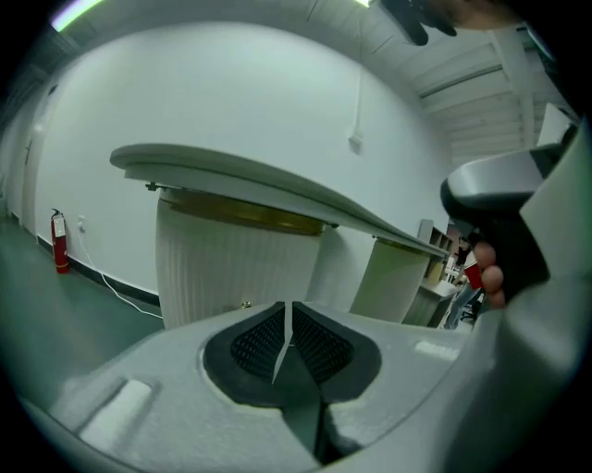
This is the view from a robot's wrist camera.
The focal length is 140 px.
Query: How far off is pixel 284,129 from whoever took this picture in mm? No need to be exact. Spell it out.
Result: Six hundred fifty-one millimetres
Query: Find the distance between pixel 386,213 and the camera. [mm] No need to be exact. Spell it out.
Result: Nine hundred fifty-six millimetres
Query: Which one's further back, pixel 422,232 or pixel 376,127?
Result: Pixel 422,232
Query: Is it the case that pixel 347,263 is closer to the camera than pixel 395,319? Return a boolean.
Result: False
Query: Find the distance between pixel 284,129 and pixel 376,127. [mm] No need to be exact. Spell it out.
Result: Seven hundred thirty-three millimetres
